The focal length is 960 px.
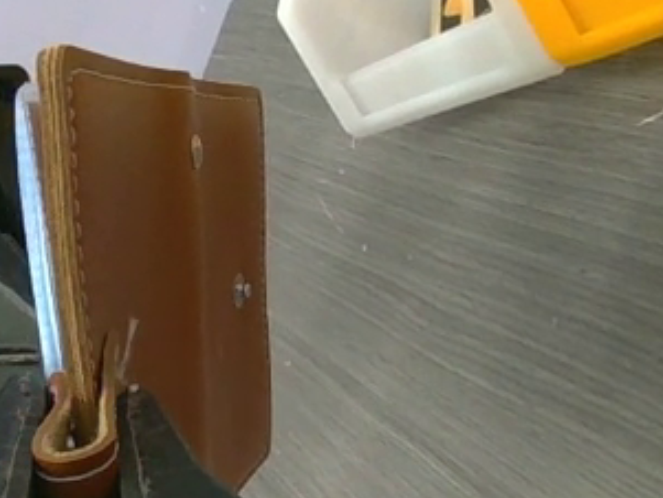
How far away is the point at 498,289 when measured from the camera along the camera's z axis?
1.255 ft

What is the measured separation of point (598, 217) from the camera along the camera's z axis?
0.355 metres

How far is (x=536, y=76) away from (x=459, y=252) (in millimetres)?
81

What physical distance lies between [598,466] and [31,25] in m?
0.551

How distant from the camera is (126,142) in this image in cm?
14.6

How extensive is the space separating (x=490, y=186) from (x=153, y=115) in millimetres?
267

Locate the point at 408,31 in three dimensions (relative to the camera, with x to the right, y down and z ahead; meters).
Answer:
(0.031, -0.097, 0.451)

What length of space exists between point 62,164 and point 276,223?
416 mm

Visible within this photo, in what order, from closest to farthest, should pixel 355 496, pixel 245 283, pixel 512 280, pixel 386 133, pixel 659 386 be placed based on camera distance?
1. pixel 245 283
2. pixel 659 386
3. pixel 512 280
4. pixel 355 496
5. pixel 386 133

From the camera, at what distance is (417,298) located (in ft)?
1.384

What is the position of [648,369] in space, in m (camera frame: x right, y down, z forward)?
(0.093, 0.037, 0.319)

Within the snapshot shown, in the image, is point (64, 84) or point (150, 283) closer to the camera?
point (64, 84)

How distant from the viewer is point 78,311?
12.6cm

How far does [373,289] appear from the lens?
1.473 feet

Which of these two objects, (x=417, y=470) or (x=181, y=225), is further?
(x=417, y=470)

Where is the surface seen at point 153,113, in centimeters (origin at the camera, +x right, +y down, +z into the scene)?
(-2.9, -2.2, 15.5)

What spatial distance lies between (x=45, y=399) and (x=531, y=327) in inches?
10.27

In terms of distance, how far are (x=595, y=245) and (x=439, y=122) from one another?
0.388ft

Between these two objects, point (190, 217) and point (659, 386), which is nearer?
point (190, 217)

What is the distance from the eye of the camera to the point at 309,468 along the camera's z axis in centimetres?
44.5

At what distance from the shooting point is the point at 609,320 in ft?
1.106

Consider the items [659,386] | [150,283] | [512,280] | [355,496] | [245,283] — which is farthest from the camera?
[355,496]

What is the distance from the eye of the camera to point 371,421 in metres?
0.419
